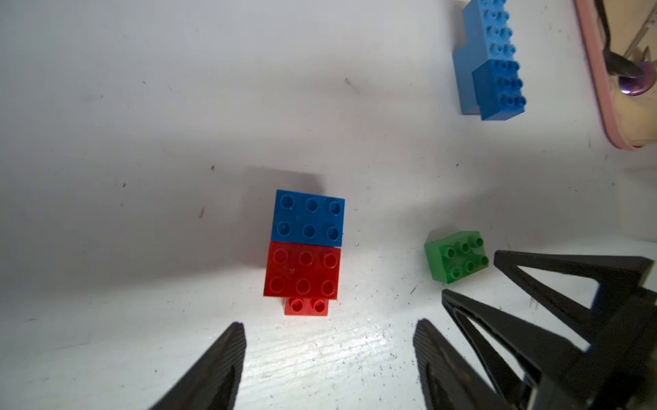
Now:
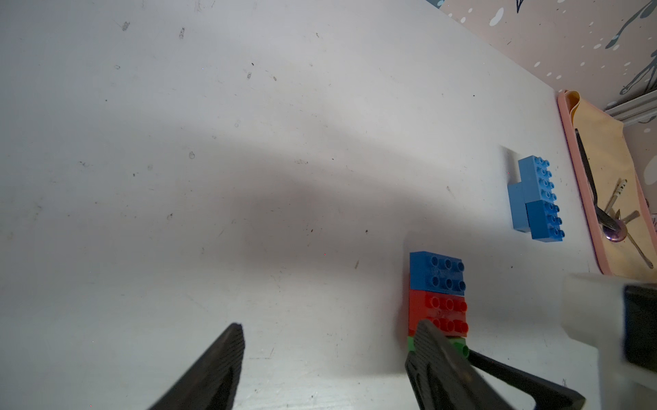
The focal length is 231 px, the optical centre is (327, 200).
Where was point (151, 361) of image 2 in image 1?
out of view
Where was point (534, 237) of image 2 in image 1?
[484, 117]
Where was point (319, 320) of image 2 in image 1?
[157, 289]
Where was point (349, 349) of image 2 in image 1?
[206, 311]
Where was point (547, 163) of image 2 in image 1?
[503, 0]
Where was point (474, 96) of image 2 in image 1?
out of view
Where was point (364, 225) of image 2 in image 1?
[211, 161]
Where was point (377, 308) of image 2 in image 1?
[242, 258]
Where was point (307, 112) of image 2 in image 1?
[93, 26]
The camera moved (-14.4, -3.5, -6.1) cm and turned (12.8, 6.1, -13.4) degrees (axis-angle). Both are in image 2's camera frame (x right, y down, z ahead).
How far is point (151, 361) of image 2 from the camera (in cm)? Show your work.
In image 1: out of view, so can't triangulate
Estimated depth ≈ 14.9 cm
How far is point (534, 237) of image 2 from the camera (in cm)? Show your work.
In image 1: (484, 117)
Lens distortion: small
Corrected for the turn = (484, 117) rotated by (-12.8, -6.1, 13.4) degrees = (453, 206)
Disparity in x = 453 − 534 = -81 px
Pixels from centre = 453 − 327 = 126 px
Depth = (focal length × move right − pixels from centre × move ahead) / disparity = (231 × (-14.4) − 126 × (-6.1)) / (-81) = (-3326.4 − (-768.6)) / (-81) = -2557.8 / (-81) = 31.6 cm
